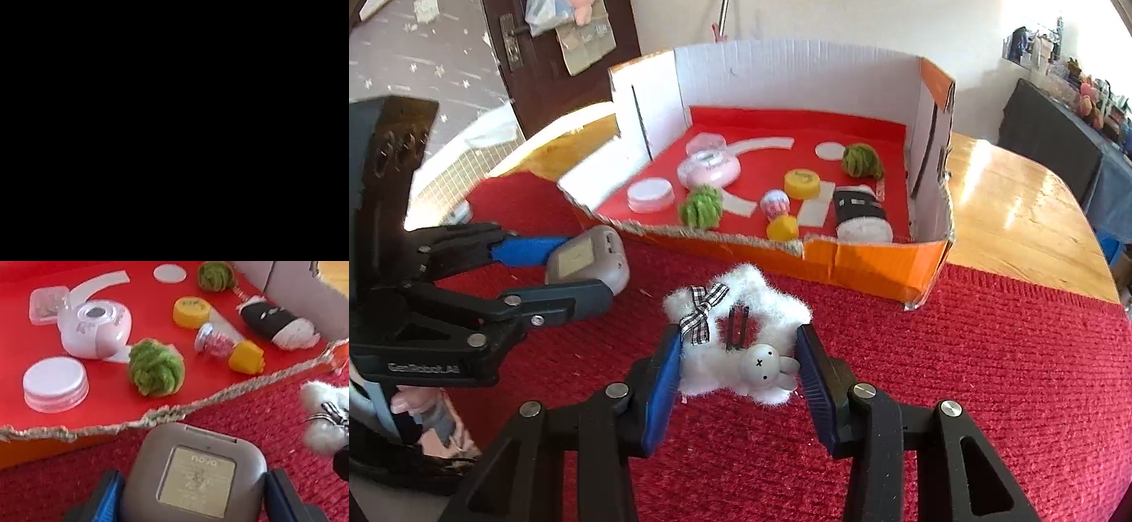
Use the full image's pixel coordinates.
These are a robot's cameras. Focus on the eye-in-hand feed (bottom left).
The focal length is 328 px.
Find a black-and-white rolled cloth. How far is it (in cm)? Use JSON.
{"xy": [274, 325], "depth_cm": 23.6}
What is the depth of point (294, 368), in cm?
16.5
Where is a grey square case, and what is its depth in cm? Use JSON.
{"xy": [194, 498], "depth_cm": 10.4}
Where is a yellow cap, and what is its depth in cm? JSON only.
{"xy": [191, 312], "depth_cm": 25.0}
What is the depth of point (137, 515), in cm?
10.0
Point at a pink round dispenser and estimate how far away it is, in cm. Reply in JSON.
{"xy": [98, 331], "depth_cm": 19.8}
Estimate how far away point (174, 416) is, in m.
0.144
